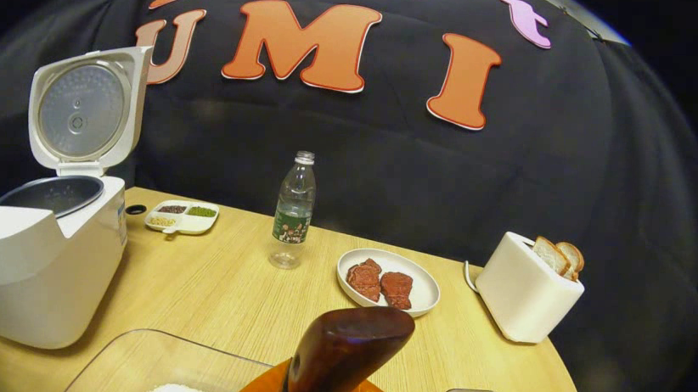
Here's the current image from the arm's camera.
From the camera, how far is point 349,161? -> 64.4 cm
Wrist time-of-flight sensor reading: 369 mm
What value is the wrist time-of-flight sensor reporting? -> 369 mm
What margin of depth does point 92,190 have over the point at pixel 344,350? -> 19.6 cm
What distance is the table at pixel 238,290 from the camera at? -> 35.5 cm
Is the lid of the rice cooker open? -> Yes, it's open.
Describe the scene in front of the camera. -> A light wooden table stands in front of a black cloth backdrop with large coloured letters on it. On the table are a white rice cooker with its lid open, a divided dish, a plastic bottle, a plate with reddish-brown pieces of meat, and a white toaster holding bread. A dark brown handle-like object and part of a clear container are in the foreground.
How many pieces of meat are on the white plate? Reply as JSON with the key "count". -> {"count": 2}
